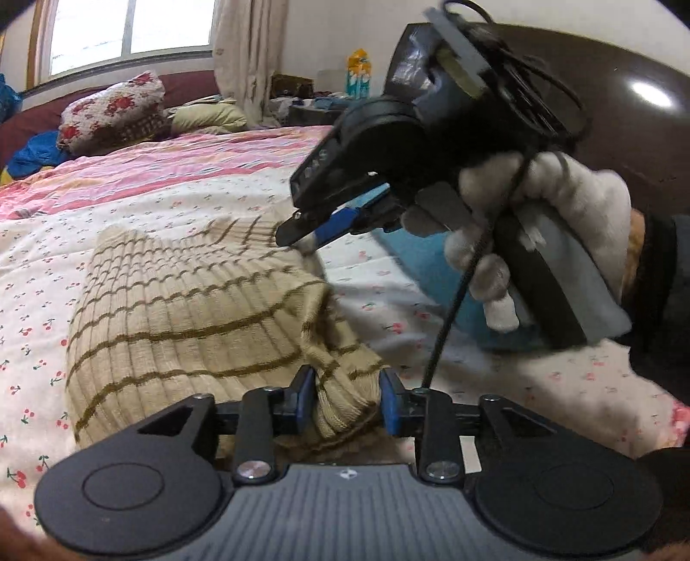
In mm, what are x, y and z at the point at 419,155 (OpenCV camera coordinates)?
(36, -72, 147)

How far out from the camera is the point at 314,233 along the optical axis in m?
0.252

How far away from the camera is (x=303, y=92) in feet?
5.880

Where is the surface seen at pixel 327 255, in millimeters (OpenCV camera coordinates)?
(-23, -49, 354)

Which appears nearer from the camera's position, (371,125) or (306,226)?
(371,125)

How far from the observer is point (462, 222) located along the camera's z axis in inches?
6.43

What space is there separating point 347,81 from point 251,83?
2.031 ft

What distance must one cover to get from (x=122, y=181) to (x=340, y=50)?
1.843 meters

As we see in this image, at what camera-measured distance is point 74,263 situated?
0.286 meters

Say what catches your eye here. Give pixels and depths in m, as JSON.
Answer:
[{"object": "bed", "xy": [181, 194], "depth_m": 0.476}, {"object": "teal cloth", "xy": [414, 263], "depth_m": 0.305}, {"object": "beige striped sweater", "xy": [186, 311], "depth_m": 0.157}]

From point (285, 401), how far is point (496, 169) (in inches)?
5.39

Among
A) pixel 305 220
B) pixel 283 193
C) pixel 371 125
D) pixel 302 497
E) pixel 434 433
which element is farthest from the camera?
pixel 283 193

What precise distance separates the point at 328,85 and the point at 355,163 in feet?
7.316

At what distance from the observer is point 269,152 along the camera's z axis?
731mm

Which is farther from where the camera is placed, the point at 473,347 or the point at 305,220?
the point at 473,347

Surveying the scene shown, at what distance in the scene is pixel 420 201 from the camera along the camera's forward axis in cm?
17.4

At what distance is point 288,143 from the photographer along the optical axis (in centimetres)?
83.4

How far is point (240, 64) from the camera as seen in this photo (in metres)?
1.564
